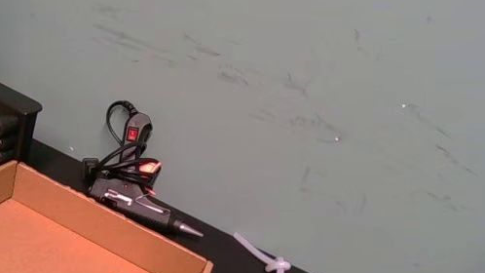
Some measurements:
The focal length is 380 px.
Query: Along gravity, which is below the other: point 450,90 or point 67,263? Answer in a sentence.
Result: It's point 67,263.
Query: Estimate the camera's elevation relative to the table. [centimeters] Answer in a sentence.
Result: It's 23.9 cm up.
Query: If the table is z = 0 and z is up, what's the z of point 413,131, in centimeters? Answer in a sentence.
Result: Its height is 18.6 cm.
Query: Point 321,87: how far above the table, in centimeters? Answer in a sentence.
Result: It's 18.8 cm up.
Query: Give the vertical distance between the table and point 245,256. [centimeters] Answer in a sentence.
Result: It's 0.0 cm up.
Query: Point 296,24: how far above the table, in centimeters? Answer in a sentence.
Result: It's 23.0 cm up.
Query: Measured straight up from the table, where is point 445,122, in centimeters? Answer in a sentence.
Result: It's 20.4 cm up.
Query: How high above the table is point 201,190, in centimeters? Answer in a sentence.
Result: It's 3.7 cm up.
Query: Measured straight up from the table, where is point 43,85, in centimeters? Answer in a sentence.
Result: It's 6.8 cm up.
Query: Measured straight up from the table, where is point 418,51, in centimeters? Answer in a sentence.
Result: Its height is 24.8 cm.
